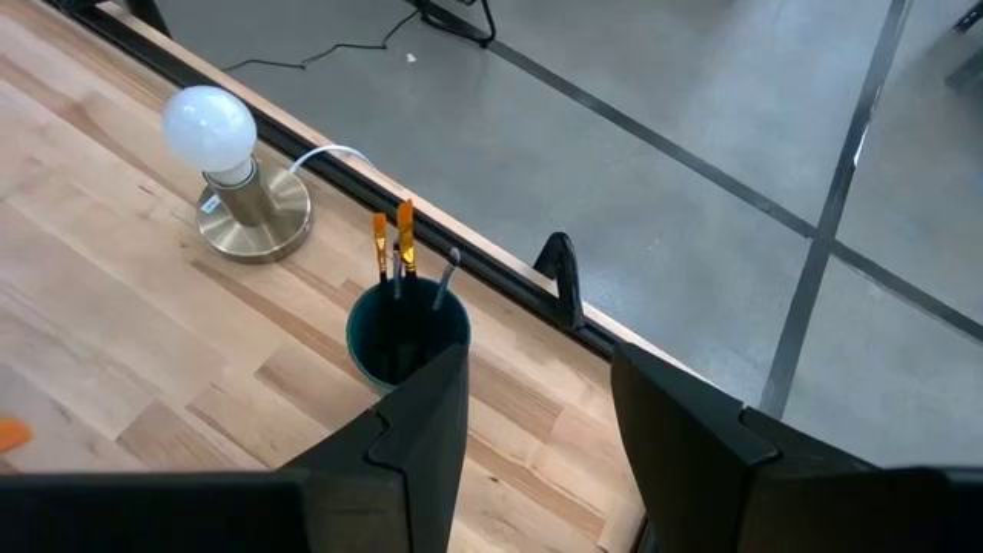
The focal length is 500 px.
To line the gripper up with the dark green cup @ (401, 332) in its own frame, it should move 83 millimetres to the left and 109 millimetres down.
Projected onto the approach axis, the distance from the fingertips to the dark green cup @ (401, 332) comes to 226 millimetres.
